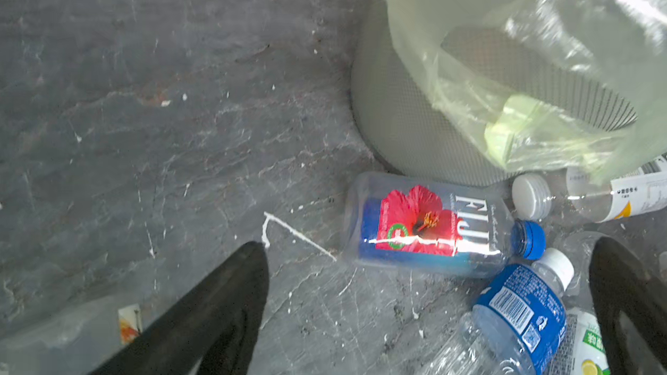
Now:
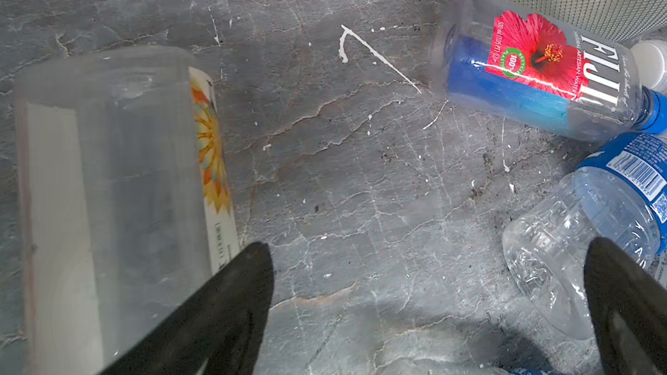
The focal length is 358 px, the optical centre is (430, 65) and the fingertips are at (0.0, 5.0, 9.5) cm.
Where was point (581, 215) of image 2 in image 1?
[482, 348]
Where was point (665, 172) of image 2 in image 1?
[533, 303]
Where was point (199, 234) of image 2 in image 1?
out of view
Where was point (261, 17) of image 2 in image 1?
[192, 222]
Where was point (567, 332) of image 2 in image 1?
out of view
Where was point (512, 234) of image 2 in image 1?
out of view
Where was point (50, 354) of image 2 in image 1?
out of view
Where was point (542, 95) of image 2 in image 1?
[427, 255]
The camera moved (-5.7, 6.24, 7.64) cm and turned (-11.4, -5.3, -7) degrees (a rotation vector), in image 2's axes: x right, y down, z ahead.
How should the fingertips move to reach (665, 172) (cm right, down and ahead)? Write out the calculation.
Same point in image 1: (533, 303)
Lens distortion: small
Without the rotation = (533, 303) rotated by (11.4, 5.3, 7) degrees = (533, 227)
Parallax in x = 533 - 665 = -132 px
Pixels from centre = 533 - 430 = 103 px
Depth = (focal length · move right - pixels from centre · move ahead) / parallax = (358 · (-5.7) - 103 · 7.64) / (-132) = (-2040.6 - 786.92) / (-132) = -2827.52 / (-132) = 21.4 cm
Right of the camera ≈ 14.1 cm
Down from the camera ≈ 6.0 cm
Offset = (right, down, depth) - fingertips = (14.1, 6.0, 21.4) - (0.0, 5.0, 9.5) = (14.1, 1.0, 11.9) cm
Between the fingers? no
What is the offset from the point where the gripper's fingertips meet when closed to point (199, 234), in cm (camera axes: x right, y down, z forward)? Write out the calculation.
Same point in image 1: out of view, so can't triangulate
Depth by eye ≈ 18.6 cm
Right of the camera ≈ -12.1 cm
Down from the camera ≈ 8.3 cm
Offset = (right, down, depth) - fingertips = (-12.1, 8.3, 18.6) - (0.0, 5.0, 9.5) = (-12.1, 3.3, 9.1) cm
Between the fingers? no
